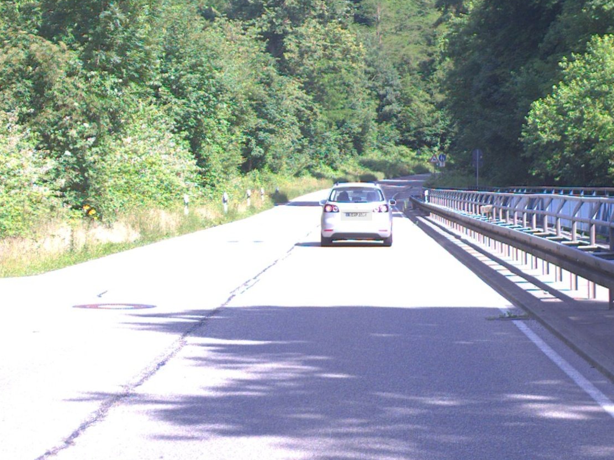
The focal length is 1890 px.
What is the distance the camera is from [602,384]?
12707 millimetres

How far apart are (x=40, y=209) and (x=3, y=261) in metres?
5.95

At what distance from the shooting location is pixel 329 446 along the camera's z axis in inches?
381

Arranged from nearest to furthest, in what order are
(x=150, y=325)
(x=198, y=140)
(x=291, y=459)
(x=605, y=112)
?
(x=291, y=459), (x=150, y=325), (x=605, y=112), (x=198, y=140)

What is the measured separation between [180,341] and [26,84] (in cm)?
2967

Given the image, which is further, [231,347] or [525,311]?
[525,311]

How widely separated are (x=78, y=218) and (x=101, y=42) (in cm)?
504

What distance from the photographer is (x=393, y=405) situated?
11.5 metres

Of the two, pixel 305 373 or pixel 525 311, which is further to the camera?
pixel 525 311

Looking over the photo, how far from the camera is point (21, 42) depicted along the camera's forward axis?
4688cm

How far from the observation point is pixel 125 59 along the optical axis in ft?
149

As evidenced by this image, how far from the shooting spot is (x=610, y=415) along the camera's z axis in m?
11.0

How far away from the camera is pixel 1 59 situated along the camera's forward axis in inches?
1780

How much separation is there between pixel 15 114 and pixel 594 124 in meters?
32.0

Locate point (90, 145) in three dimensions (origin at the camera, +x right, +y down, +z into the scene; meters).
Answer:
(-5.17, -2.00, 45.17)

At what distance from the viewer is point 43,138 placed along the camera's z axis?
43089 millimetres

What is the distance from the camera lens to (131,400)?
11842 millimetres

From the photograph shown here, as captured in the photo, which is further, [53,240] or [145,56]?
[145,56]

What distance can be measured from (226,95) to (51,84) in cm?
3449

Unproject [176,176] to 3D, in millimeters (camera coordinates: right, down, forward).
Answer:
(-4450, -1826, 64853)

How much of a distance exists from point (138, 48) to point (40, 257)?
47.1 ft

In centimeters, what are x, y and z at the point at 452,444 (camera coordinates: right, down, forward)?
(76, 110, 981)

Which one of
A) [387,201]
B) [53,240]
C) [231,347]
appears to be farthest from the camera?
[387,201]
